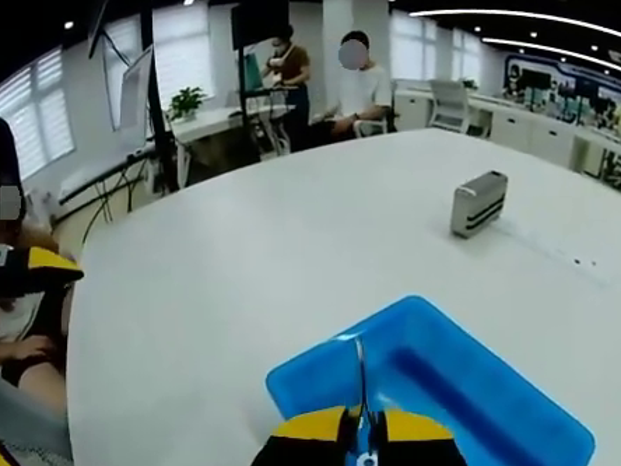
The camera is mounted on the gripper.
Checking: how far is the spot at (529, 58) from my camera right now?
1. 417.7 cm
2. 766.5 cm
1.
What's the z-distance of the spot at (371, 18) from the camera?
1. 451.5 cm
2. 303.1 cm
2.
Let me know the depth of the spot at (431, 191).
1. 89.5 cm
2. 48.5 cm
2.
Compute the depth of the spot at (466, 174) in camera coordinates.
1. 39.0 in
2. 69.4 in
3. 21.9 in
3.
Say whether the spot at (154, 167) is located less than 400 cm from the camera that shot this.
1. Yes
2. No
1.
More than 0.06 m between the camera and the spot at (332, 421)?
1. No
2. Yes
2.
